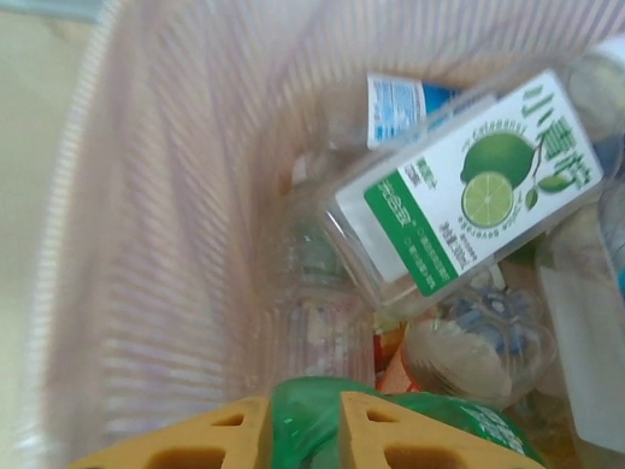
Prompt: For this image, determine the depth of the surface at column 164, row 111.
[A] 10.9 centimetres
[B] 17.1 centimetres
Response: [B]

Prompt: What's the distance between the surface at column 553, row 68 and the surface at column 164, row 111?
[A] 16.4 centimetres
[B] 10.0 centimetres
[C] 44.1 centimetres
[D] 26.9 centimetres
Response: [A]

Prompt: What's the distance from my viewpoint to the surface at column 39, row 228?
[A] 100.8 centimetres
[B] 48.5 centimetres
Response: [B]

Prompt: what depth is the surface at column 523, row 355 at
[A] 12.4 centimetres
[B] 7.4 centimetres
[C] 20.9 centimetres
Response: [C]

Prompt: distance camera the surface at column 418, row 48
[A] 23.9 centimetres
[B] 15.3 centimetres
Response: [A]

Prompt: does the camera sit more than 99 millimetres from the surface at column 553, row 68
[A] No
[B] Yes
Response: [B]

